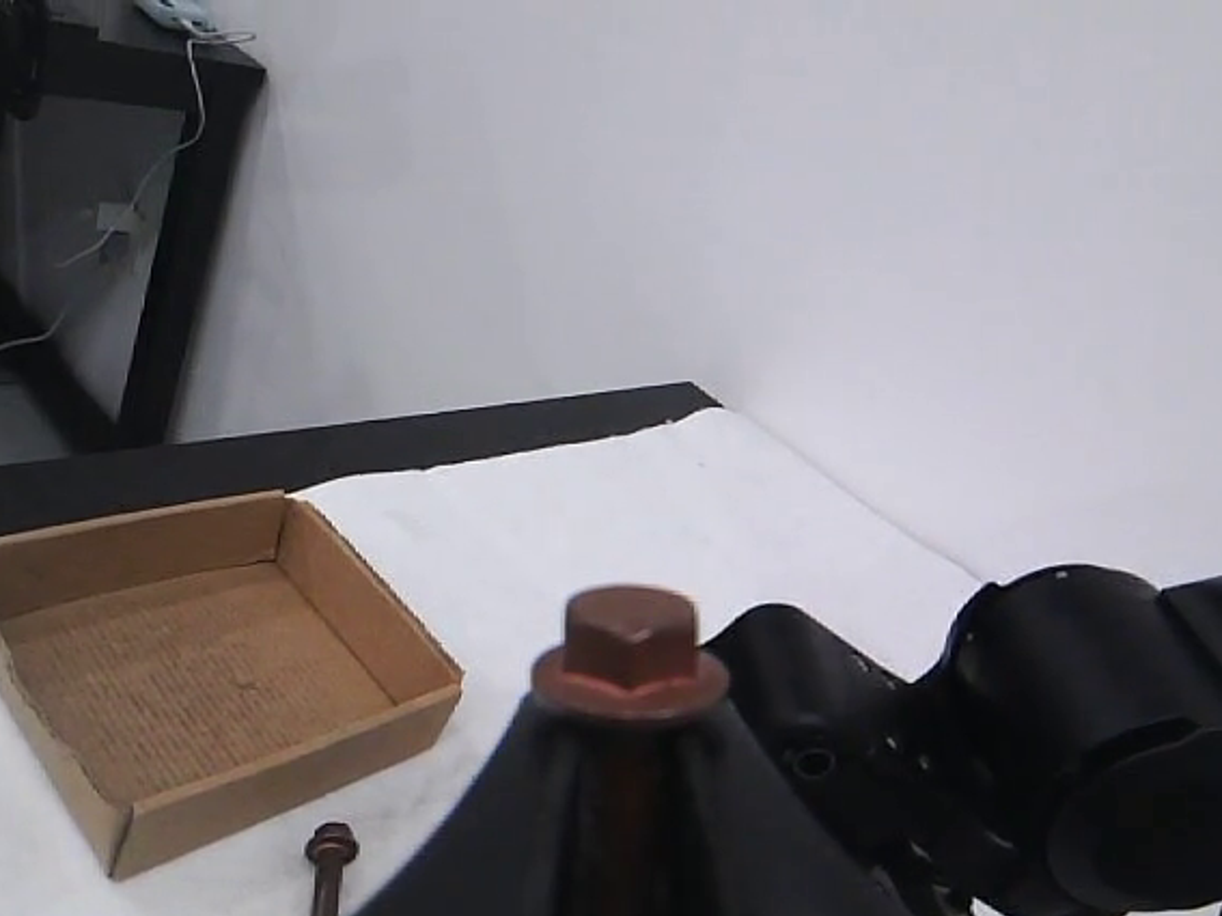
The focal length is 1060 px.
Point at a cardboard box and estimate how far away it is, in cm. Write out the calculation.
Location: (223, 658)
Opposite edges: (20, 724), (375, 574)
Apparent span = sqrt((375 - 20)**2 + (724 - 574)**2) = 385 px
Actual span ~ 16.4 cm
Depth = focal length * actual span / apparent span = 1060 * 16.4 / 385 = 45.2 cm
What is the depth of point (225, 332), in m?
1.511
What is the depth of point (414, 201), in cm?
120.9
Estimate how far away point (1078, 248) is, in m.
0.744
